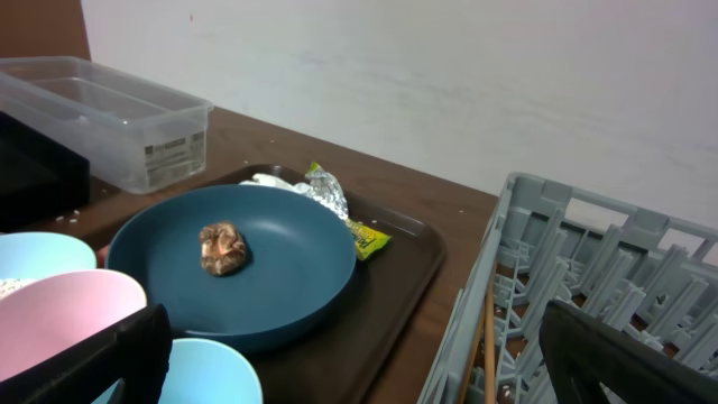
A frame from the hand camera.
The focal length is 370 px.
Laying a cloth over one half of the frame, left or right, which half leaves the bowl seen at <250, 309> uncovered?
right
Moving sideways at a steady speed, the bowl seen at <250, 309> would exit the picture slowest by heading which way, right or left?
right
